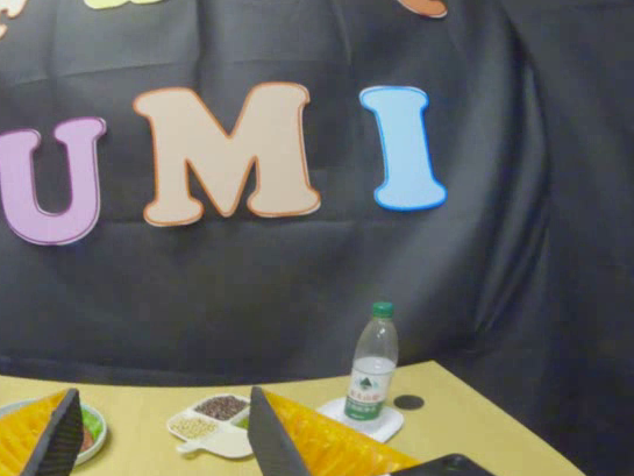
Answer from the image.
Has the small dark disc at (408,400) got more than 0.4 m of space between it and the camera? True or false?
True

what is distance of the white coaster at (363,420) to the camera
0.501 m

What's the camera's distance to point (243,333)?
0.744 m

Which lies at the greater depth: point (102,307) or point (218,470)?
Point (102,307)

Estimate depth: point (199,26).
0.729 m

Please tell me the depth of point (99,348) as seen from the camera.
0.674 m

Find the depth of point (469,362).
0.838 m

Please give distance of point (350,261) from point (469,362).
0.425 m

